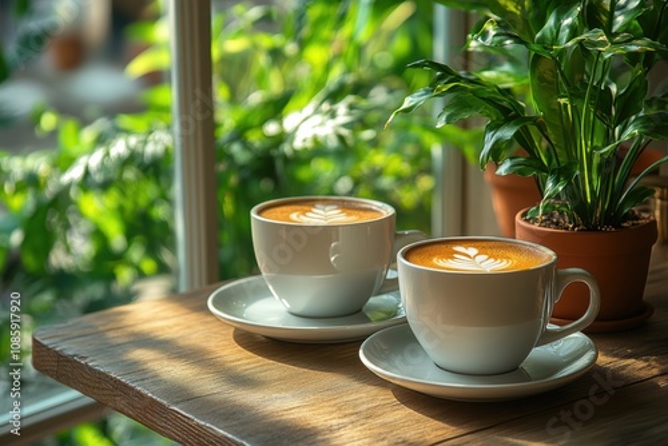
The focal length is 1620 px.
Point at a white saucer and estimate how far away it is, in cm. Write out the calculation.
Pixel: (448, 385)
Opposite edges: (362, 361), (587, 369)
Size in the image = √((587 − 362)² + (369 − 361)²) = 225 px
Real size ≈ 14.4 cm
Distance from the camera = focal length × real size / size in the image = 1620 × 14.4 / 225 = 103.7 cm
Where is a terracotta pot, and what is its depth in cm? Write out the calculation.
Pixel: (605, 266)
Opposite edges: (519, 212), (652, 309)
Size in the image = √((652 − 519)² + (309 − 212)²) = 165 px
Real size ≈ 11.6 cm
Distance from the camera = focal length × real size / size in the image = 1620 × 11.6 / 165 = 113.9 cm
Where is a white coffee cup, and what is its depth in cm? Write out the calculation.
Pixel: (485, 301)
Opposite edges: (402, 295), (597, 306)
Size in the image = √((597 − 402)² + (306 − 295)²) = 195 px
Real size ≈ 12.2 cm
Distance from the camera = focal length × real size / size in the image = 1620 × 12.2 / 195 = 101.4 cm
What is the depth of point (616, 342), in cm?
112.5
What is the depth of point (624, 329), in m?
1.147
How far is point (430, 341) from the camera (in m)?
1.027
